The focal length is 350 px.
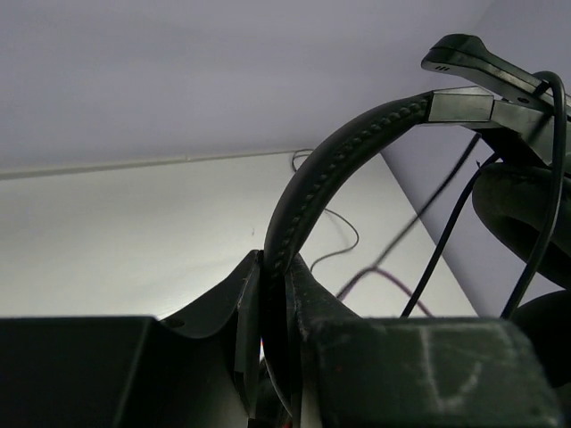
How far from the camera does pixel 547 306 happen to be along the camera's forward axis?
15.9 centimetres

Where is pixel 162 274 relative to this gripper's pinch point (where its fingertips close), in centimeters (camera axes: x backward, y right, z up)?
(-45.2, -21.0, -7.9)

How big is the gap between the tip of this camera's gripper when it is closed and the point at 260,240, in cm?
55.8

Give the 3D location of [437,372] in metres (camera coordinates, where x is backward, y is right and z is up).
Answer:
(-0.030, 0.013, -0.013)

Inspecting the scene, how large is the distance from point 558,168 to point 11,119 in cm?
67.6

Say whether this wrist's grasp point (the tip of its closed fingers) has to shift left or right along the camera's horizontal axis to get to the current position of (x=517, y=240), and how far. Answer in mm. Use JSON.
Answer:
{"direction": "right", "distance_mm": 108}

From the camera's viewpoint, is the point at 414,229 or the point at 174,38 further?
the point at 414,229

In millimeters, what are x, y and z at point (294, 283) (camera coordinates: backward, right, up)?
(-103, 2, -19)

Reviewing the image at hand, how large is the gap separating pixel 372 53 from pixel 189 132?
0.398 meters

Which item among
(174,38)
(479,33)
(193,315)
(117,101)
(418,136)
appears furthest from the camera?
(418,136)

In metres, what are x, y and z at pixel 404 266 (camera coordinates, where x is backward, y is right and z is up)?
(-0.803, 0.269, -0.109)

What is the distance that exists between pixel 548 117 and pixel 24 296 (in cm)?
63.9

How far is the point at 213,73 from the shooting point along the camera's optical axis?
1.965ft

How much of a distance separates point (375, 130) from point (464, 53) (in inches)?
1.90

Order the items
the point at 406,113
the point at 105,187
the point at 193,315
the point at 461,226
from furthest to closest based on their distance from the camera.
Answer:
the point at 461,226, the point at 105,187, the point at 406,113, the point at 193,315

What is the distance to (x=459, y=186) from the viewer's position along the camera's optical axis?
0.812m

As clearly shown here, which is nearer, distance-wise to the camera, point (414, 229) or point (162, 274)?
point (162, 274)

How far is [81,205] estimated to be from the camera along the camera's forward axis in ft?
2.014

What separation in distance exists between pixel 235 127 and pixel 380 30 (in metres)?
0.338

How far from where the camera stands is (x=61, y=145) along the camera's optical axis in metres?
0.610

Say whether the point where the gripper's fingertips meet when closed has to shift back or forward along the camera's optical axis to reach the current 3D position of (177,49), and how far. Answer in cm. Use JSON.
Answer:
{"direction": "forward", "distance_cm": 38.4}

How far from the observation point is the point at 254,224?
2.368ft

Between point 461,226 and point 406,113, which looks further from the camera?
point 461,226

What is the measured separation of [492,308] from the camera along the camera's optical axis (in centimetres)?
78.3

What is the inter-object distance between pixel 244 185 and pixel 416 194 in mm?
464

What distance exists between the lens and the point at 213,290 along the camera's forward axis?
0.323 ft

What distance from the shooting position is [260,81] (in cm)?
65.3
